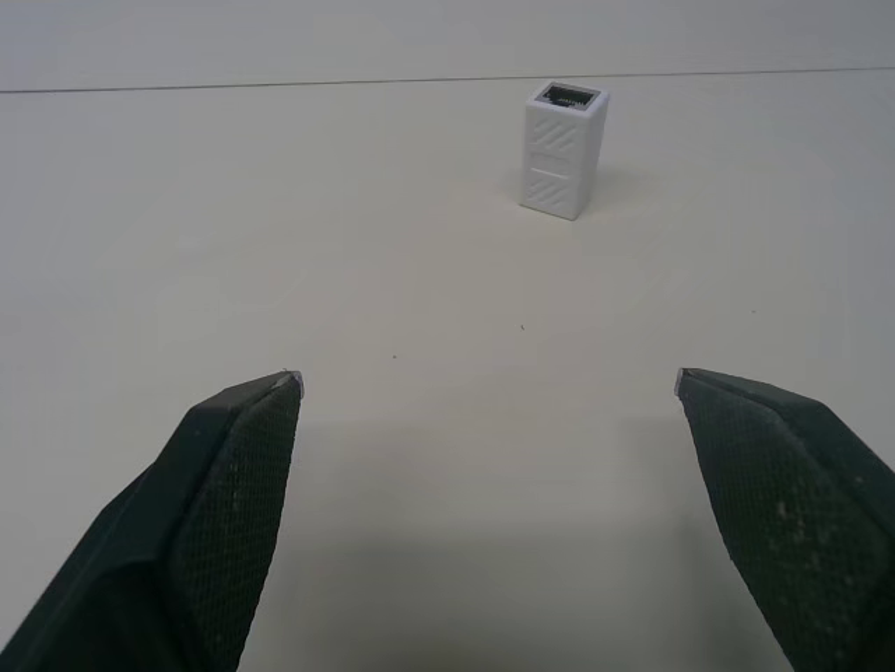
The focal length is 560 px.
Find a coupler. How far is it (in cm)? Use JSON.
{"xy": [562, 149], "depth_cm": 16.4}
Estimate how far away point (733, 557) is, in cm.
8.0
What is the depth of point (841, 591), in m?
0.061
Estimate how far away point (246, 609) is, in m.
0.073
